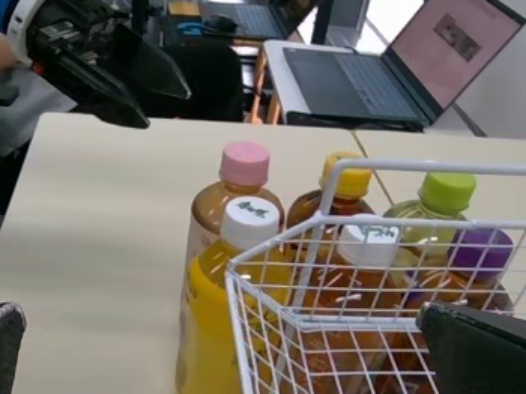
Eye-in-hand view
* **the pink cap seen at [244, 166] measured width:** 25 mm
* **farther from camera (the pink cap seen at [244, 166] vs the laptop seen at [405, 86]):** The laptop
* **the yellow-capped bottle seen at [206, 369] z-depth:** 344 mm
